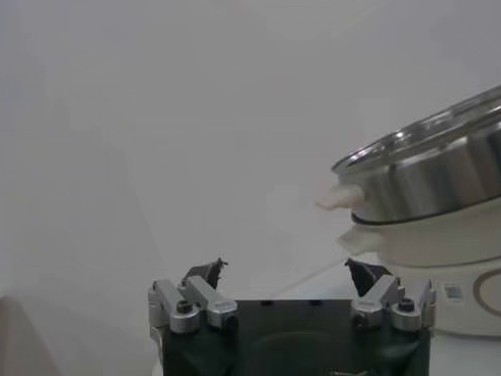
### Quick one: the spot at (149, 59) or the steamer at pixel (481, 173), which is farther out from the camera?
the spot at (149, 59)

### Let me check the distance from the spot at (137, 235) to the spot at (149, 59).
~35.1 cm

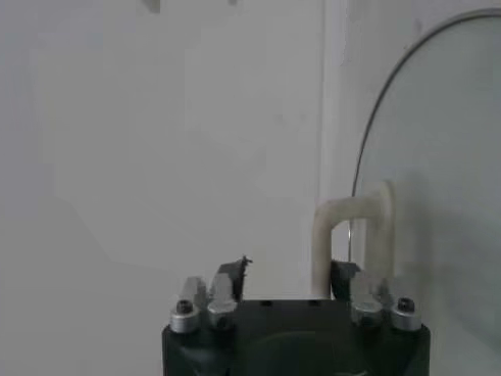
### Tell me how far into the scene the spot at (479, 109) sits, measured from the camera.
~15.6 cm

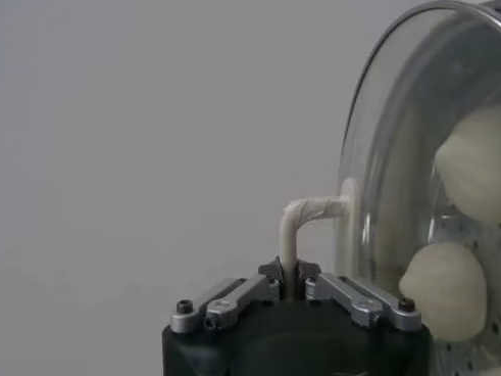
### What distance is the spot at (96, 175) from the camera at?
~51.2 cm

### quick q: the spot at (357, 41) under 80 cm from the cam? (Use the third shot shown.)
yes

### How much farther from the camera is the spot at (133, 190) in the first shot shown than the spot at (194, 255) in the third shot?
18.9 cm

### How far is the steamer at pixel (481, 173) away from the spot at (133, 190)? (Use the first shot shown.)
~60.0 cm

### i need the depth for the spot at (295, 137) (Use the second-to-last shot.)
~53.1 cm

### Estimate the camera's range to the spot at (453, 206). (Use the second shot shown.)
~17.5 cm

